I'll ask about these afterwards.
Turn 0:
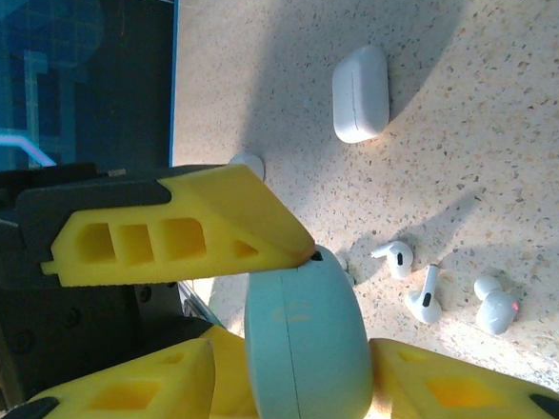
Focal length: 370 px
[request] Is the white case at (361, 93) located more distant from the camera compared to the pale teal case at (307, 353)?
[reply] Yes.
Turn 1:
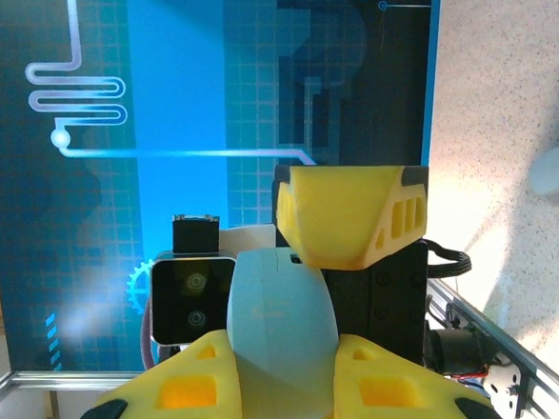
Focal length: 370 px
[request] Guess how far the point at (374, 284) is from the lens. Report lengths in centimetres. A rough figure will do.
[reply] 16
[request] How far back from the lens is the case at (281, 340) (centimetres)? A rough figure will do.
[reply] 8
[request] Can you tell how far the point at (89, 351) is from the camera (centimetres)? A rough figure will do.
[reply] 87
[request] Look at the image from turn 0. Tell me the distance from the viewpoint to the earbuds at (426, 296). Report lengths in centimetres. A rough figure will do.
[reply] 20
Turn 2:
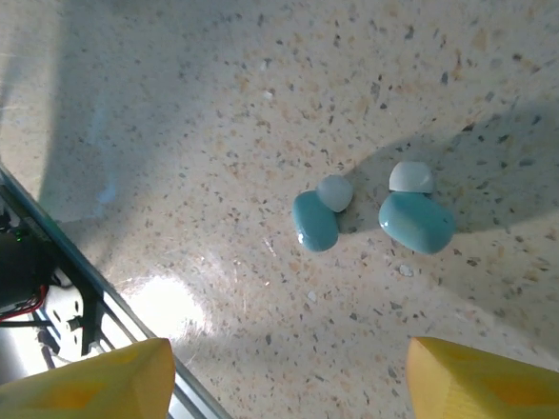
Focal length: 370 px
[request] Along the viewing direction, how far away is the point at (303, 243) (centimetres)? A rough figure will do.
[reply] 13
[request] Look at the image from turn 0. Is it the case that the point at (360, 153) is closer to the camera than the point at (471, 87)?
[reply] No.
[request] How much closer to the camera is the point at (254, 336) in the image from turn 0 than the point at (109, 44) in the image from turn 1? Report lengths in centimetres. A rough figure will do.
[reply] 68
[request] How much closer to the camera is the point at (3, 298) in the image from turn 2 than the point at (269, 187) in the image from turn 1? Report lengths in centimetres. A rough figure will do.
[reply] 51
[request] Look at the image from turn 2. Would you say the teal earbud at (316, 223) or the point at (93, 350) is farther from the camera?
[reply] point at (93, 350)
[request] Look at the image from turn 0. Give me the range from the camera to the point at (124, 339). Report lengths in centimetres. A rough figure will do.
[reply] 14
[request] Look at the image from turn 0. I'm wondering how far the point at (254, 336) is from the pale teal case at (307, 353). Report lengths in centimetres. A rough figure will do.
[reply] 1
